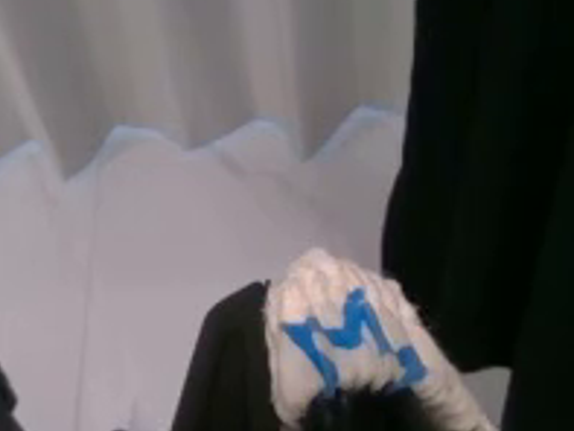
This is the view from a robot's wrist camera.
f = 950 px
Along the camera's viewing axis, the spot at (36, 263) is 151 cm out.
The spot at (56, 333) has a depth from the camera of 142 cm.
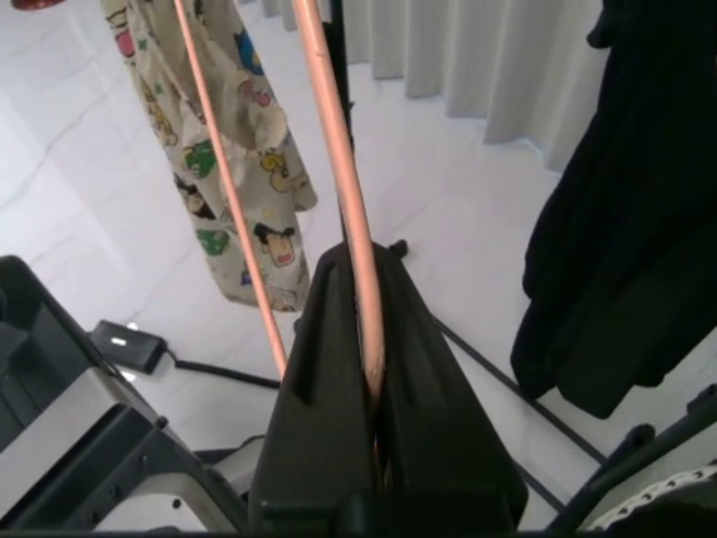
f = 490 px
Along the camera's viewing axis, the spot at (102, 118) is 187 cm out.
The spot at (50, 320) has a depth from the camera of 46 cm.
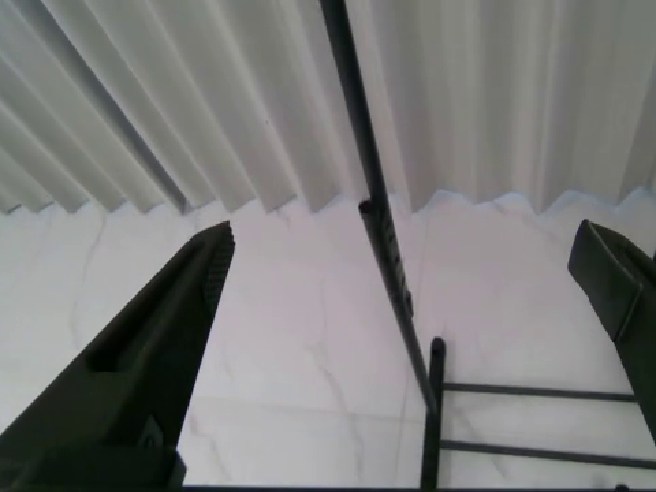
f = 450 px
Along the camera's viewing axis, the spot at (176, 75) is 133 cm out.
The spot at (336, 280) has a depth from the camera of 140 cm.
